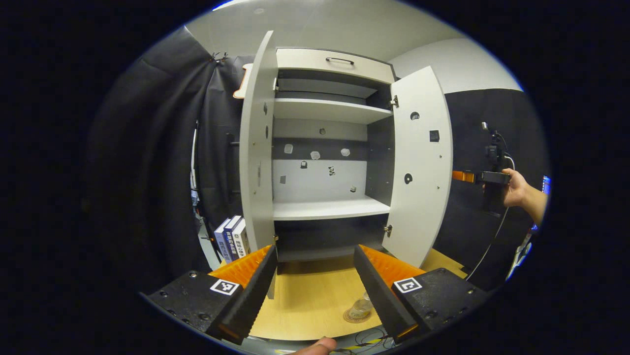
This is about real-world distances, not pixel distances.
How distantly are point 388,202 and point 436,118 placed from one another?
16.33 inches

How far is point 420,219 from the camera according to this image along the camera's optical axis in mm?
391

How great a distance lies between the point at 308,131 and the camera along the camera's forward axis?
733 mm

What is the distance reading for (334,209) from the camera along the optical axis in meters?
0.60

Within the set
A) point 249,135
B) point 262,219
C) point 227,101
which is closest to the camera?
point 249,135

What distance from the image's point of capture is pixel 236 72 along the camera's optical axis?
0.62 m

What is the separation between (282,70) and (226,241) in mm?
787

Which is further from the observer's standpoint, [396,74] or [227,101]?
[227,101]

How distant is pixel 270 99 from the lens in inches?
14.55

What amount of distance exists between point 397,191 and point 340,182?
1.080 feet

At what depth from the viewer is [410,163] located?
453mm

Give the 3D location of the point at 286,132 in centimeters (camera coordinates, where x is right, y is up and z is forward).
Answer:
(-13.6, 26.3, 71.9)

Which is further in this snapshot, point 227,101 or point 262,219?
point 227,101

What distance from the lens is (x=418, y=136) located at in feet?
1.32

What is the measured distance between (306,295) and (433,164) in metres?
0.65

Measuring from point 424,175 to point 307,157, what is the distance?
52.4 cm

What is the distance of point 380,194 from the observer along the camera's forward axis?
0.67m

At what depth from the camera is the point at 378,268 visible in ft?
0.32

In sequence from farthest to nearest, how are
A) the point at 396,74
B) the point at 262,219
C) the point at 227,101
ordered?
the point at 227,101 → the point at 396,74 → the point at 262,219

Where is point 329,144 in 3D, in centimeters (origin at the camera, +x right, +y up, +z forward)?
(7.2, 20.2, 75.5)

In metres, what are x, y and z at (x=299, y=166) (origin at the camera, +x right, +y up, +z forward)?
(-0.075, 0.074, 0.757)

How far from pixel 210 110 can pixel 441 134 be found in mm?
1016

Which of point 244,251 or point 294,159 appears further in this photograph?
point 294,159
